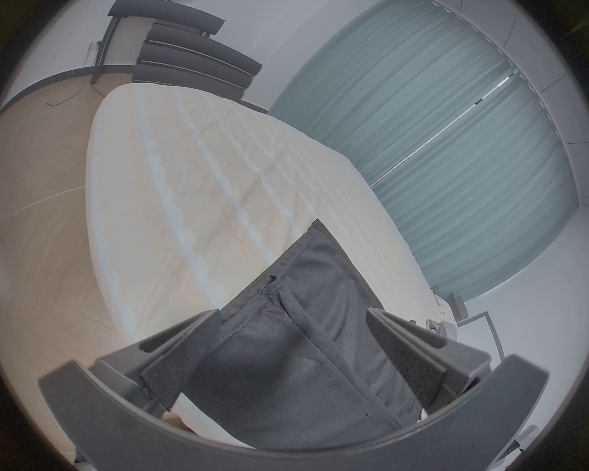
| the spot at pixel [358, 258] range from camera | 341mm |
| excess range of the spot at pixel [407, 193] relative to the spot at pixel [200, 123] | 1043mm |
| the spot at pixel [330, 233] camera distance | 291mm |
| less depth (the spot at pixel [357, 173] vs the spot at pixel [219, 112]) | the spot at pixel [219, 112] |
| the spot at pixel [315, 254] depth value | 240mm |
